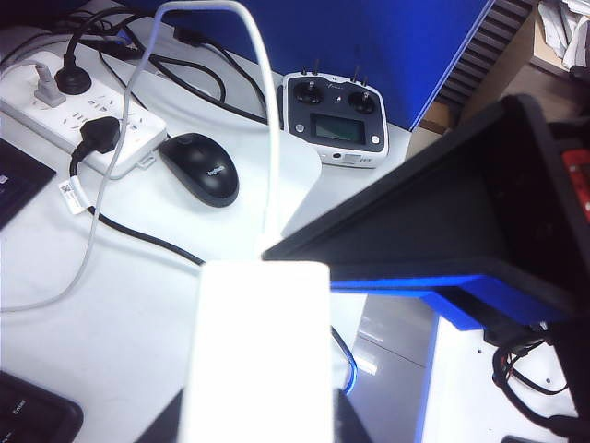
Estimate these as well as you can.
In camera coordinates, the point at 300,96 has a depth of 25 inches.
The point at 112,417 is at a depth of 13 inches.
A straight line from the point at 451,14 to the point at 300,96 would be 9 inches long.
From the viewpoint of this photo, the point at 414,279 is 5 inches away.
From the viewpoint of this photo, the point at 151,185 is 19 inches away.
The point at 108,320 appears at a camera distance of 15 inches.
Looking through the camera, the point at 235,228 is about 19 inches away.
